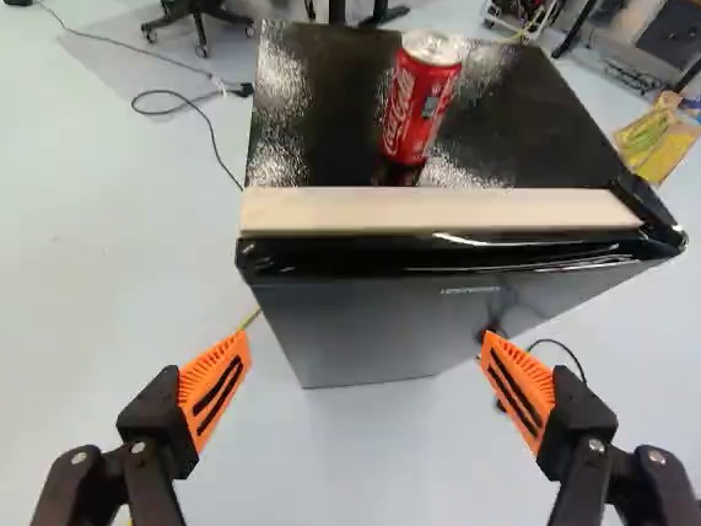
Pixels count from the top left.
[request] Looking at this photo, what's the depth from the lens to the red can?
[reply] 0.28 metres
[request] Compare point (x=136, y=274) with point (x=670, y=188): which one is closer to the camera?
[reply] point (x=136, y=274)
